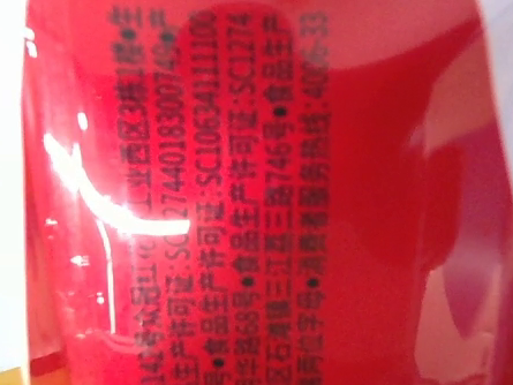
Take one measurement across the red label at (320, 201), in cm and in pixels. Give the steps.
True span ≈ 5.8 cm
Opposite edges: (28, 201), (512, 201)
Apparent span = 512 - 28 = 484 px
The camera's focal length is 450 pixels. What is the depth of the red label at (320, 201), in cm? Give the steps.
Depth = focal length · true span / apparent span = 450 · 5.8 / 484 = 5.4 cm
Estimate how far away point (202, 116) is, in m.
0.050
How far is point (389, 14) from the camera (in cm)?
4.9
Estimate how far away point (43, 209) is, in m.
0.052
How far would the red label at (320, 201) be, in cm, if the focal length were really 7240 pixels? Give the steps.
Depth = focal length · true span / apparent span = 7240 · 5.8 / 484 = 86.8 cm
